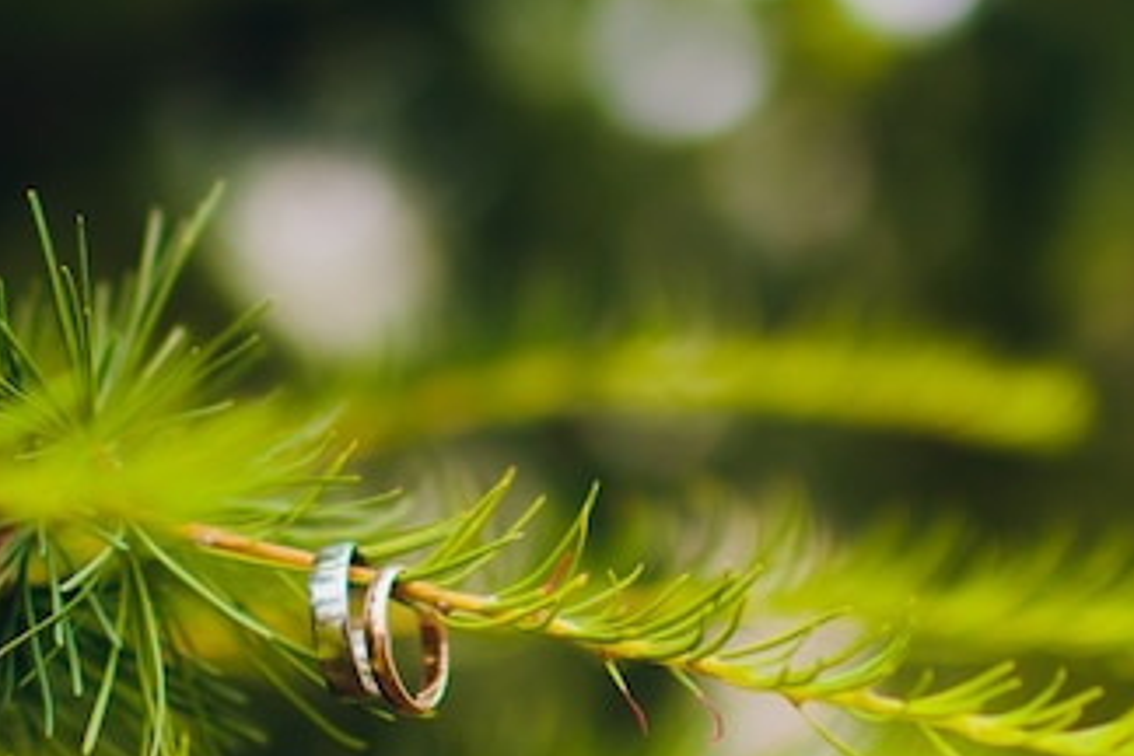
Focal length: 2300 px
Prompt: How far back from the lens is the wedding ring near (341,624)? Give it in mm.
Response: That's 307 mm.

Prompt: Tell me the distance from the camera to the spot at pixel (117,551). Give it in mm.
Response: 320 mm.

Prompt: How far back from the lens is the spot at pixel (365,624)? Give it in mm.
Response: Its depth is about 307 mm.

